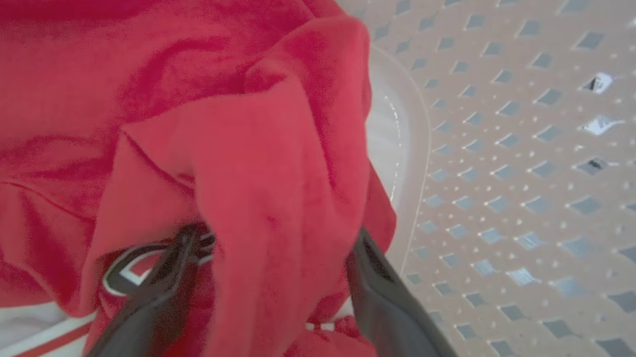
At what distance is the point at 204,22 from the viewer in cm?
12.8

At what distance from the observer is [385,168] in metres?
0.17

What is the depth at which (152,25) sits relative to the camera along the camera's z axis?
12.4cm

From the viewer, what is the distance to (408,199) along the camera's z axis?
0.17 meters

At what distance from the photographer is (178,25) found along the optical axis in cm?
12.6

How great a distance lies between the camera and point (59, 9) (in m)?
0.11

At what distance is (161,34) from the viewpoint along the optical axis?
0.12 meters
